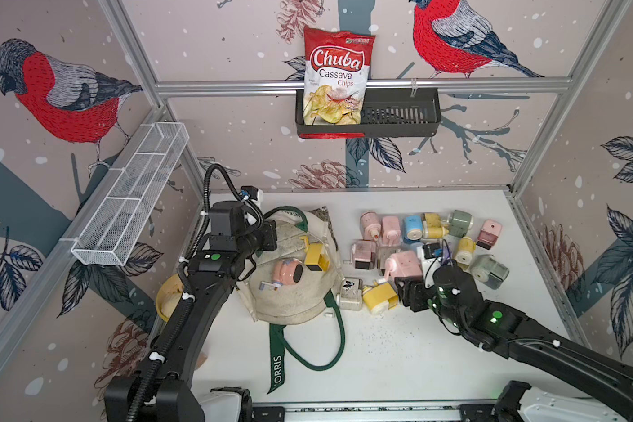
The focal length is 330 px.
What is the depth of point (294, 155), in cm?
116.6
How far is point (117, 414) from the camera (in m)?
0.40
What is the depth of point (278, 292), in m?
0.97
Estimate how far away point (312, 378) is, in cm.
81.8
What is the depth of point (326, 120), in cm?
88.3
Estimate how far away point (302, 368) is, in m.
0.83
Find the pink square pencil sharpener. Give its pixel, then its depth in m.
(489, 232), 1.024 m
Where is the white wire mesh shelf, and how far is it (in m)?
(141, 176), 0.841 m
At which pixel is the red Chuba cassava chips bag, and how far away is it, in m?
(334, 94), 0.878 m
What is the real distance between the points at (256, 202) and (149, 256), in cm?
45.3
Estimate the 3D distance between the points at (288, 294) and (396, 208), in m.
0.50
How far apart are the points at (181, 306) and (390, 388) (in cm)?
56.0
